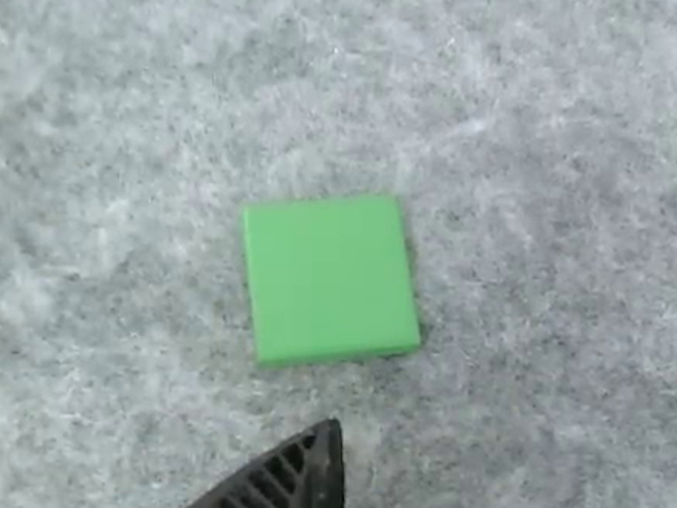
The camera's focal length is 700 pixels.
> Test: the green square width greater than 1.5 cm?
Yes
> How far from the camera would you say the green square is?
Roughly 15.6 cm
